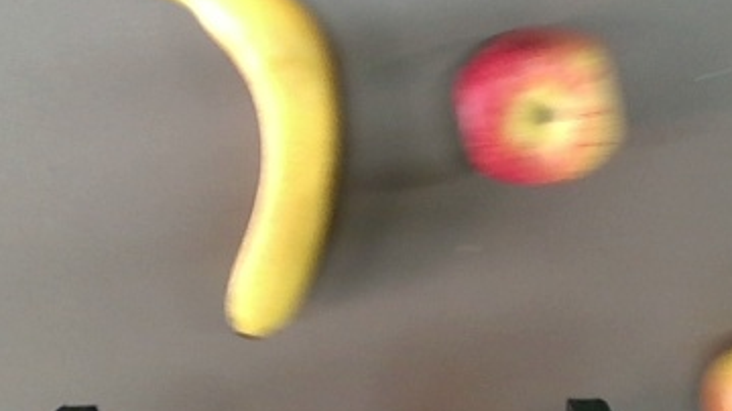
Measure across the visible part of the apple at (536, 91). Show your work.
Real size ≈ 6.5 cm
Endpoints: (529, 31), (548, 181)
Size in the image = sqrt((548 - 529)^2 + (181 - 31)^2) = 151 px
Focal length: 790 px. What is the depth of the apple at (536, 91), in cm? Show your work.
Distance from the camera = focal length * real size / size in the image = 790 * 6.5 / 151 = 34.0 cm
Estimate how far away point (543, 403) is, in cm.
43.2
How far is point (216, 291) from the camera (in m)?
0.419
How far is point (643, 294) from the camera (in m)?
0.414
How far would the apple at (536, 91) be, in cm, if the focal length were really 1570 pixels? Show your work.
Distance from the camera = focal length * real size / size in the image = 1570 * 6.5 / 151 = 67.6 cm
